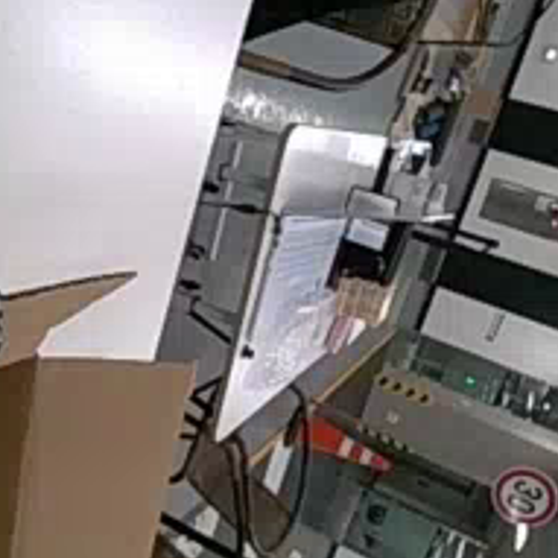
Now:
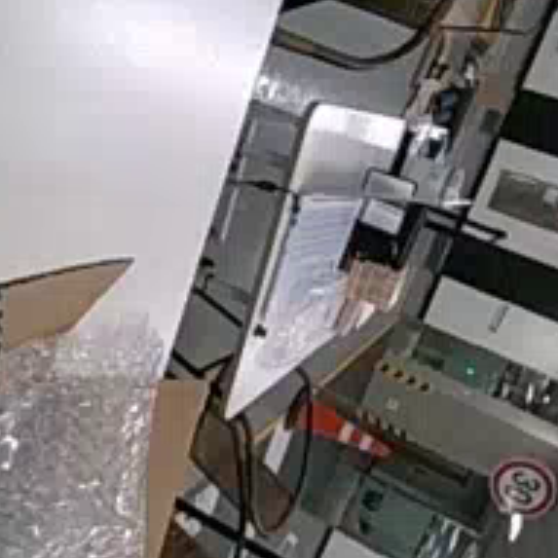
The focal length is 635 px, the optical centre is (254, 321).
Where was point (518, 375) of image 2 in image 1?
[518, 383]
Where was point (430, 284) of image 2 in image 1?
[426, 295]
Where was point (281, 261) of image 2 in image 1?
[265, 283]
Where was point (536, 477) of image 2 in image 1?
[538, 486]
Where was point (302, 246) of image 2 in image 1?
[286, 267]
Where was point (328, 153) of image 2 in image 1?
[308, 174]
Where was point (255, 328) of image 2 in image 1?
[242, 350]
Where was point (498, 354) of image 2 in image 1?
[496, 363]
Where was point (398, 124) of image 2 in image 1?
[379, 141]
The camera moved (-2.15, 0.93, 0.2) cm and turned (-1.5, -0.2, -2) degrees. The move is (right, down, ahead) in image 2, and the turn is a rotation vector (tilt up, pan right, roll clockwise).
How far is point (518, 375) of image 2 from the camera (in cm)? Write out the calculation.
Same point in image 1: (518, 383)
Lens distortion: small
With the camera's turn undone = (518, 383) rotated by (1.5, 0.2, 2) degrees = (518, 376)
Parallax in y = 376 − 375 = 1 px, too small to triangulate
Depth by eye ≈ 1016.8 cm
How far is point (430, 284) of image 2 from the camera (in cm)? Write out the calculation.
Same point in image 1: (426, 295)
Lens distortion: small
With the camera's turn undone = (426, 295) rotated by (1.5, 0.2, 2) degrees = (430, 284)
Parallax in x = 430 − 430 = 0 px, too small to triangulate
Depth by eye ≈ 1051.6 cm
